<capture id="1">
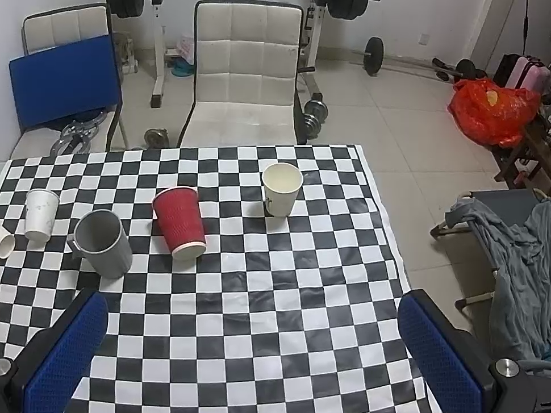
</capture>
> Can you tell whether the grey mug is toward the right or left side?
left
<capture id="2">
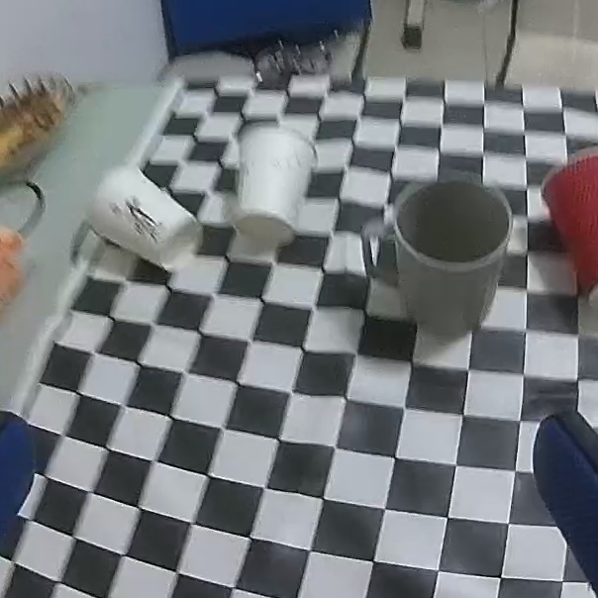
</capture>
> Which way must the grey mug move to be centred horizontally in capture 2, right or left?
left
